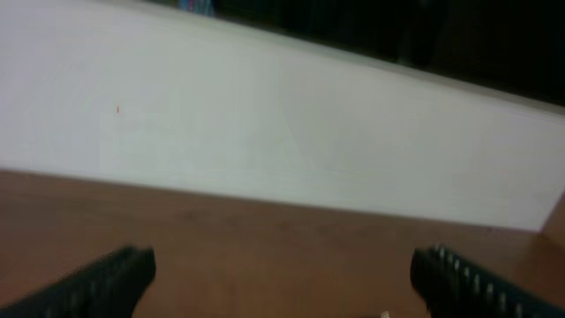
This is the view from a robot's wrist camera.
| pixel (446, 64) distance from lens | 25.6in. |
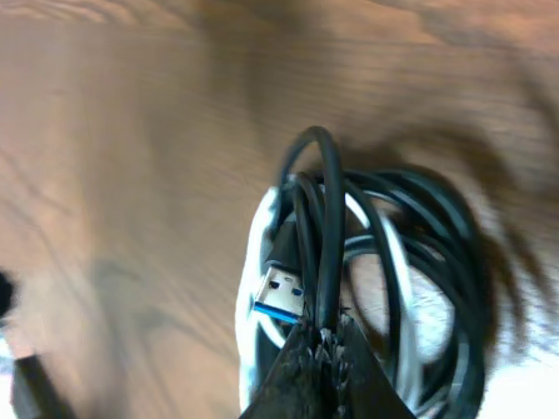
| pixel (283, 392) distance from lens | 2.4in. |
